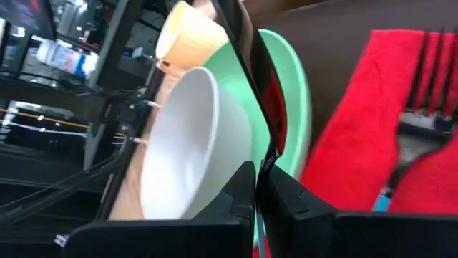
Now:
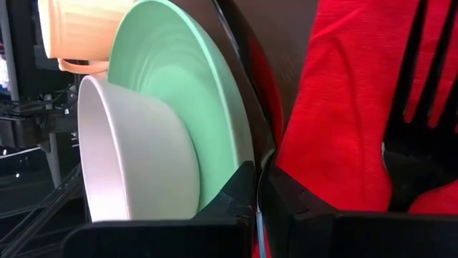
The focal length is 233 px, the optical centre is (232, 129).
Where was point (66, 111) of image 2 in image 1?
[131, 106]
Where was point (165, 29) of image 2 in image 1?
hidden
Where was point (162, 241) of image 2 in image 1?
on the gripper
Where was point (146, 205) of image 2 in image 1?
[213, 177]
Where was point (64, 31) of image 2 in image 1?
[180, 44]
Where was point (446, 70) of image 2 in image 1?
out of view
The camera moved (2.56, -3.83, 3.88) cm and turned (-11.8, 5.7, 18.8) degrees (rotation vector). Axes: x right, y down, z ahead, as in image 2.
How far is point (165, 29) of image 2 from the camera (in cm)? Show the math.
Same point in image 1: hidden, so can't triangulate
Depth ≈ 18.1 cm
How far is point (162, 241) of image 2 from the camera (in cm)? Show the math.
Same point in image 1: it moves with the camera, so can't triangulate
Depth ≈ 3.5 cm
